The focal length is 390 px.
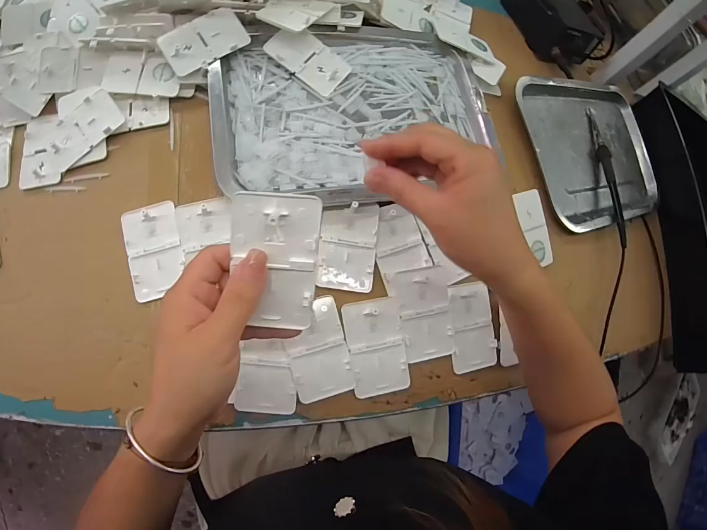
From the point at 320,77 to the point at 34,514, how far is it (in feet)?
5.091

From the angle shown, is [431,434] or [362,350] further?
[431,434]

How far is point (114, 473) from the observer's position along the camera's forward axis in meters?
0.203

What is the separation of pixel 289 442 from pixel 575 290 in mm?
400

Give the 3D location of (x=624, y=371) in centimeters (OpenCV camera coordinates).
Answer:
(137.3, 50.2, 151.7)

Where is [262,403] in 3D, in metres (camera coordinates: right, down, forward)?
(-0.074, 0.117, 0.306)

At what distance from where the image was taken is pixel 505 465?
3.860ft

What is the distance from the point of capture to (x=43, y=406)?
256 mm

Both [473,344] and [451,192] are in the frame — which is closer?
[451,192]

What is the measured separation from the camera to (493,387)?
37.5cm

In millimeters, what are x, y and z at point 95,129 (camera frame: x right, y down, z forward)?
(-245, -136, 299)

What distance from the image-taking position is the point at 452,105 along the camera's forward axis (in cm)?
42.1

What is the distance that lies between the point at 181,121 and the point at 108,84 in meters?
0.093

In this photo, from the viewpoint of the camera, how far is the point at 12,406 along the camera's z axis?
24.5 centimetres

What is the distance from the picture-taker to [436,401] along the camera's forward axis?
14.12 inches

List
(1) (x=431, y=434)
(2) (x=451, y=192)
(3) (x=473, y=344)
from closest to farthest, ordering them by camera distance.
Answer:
(2) (x=451, y=192) < (3) (x=473, y=344) < (1) (x=431, y=434)

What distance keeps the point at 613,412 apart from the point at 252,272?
33.2 centimetres

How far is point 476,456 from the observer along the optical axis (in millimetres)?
1132

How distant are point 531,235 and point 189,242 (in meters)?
0.356

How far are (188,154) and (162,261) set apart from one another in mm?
110

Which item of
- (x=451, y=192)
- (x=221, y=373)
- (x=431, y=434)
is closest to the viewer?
(x=221, y=373)

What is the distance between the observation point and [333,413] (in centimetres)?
32.7

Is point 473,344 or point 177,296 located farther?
point 473,344
